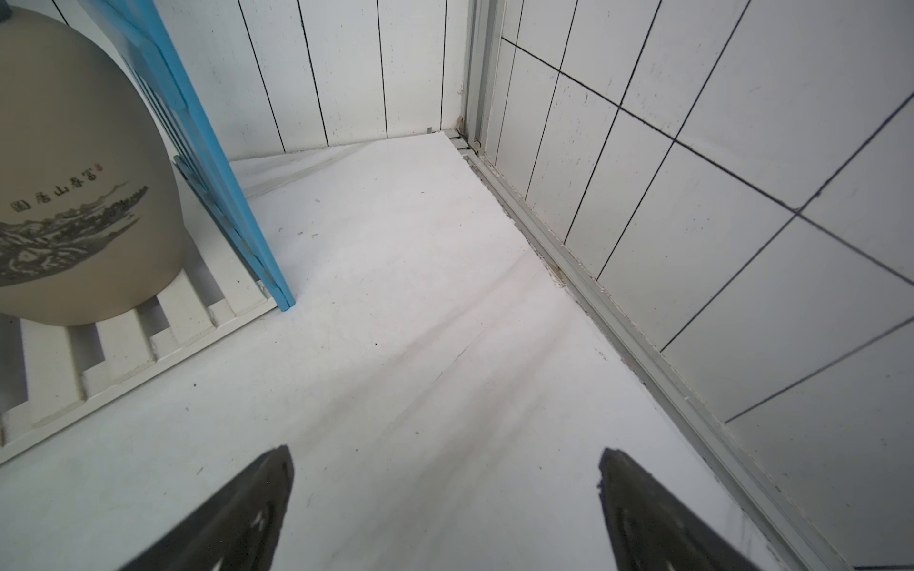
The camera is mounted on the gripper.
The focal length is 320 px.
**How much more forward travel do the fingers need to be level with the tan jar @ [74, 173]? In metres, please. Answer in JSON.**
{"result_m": 0.079}

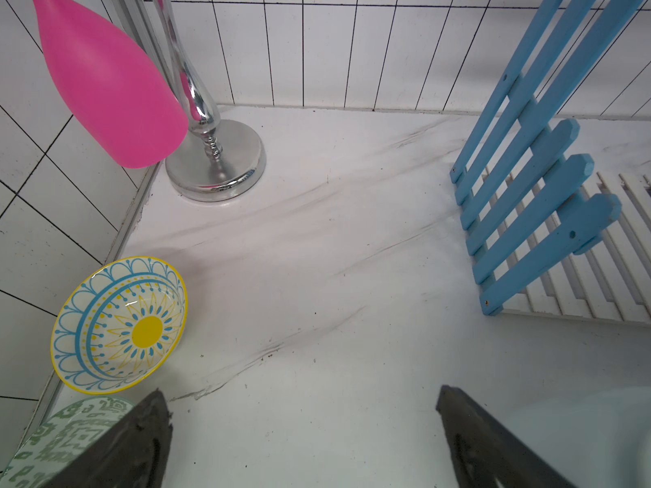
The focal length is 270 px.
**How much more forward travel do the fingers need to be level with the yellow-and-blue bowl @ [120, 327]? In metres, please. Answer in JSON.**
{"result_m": 0.165}

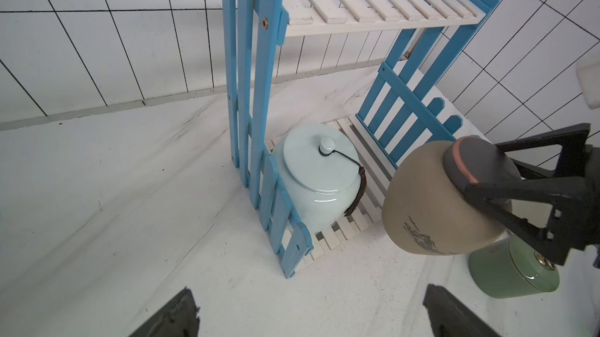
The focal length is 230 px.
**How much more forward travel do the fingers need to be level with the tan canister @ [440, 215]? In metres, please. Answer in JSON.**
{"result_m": 0.121}

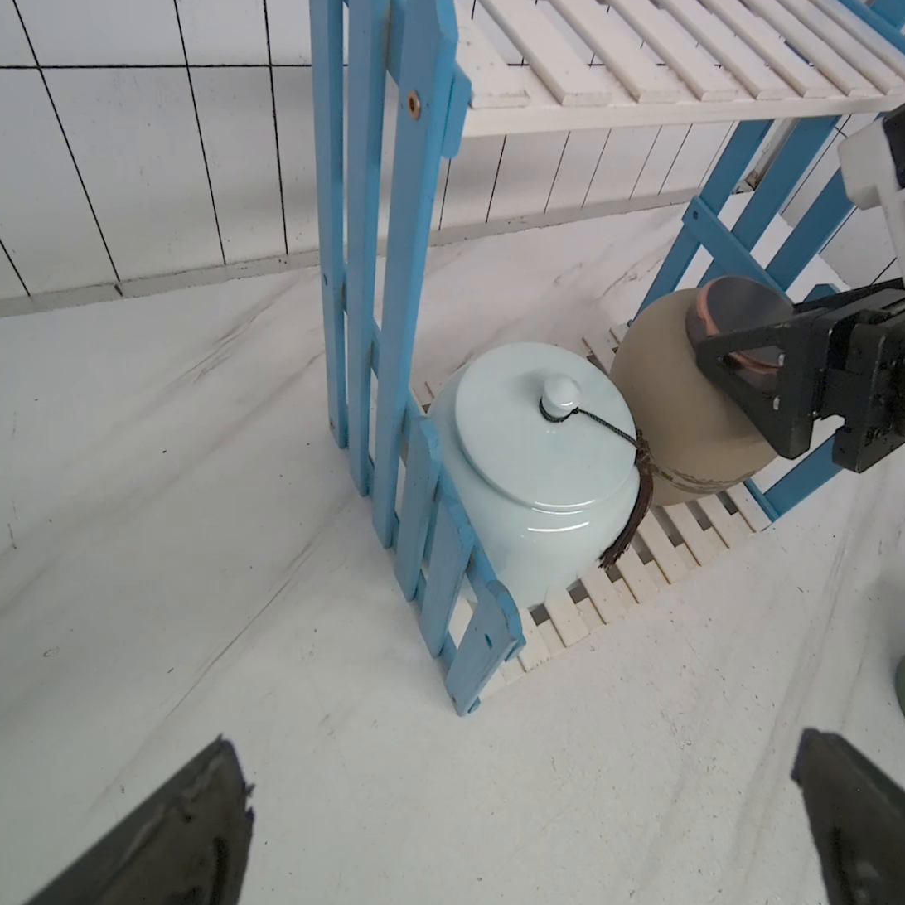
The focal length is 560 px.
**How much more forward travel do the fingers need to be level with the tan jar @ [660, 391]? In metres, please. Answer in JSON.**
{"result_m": 0.250}

